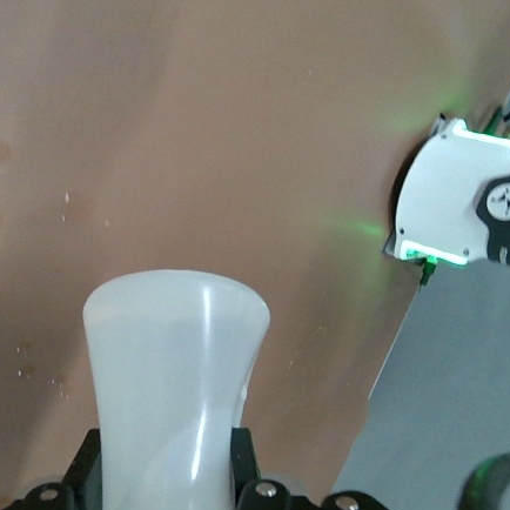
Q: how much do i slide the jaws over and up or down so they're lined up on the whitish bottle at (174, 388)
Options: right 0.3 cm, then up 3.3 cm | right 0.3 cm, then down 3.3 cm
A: right 0.3 cm, then up 3.3 cm
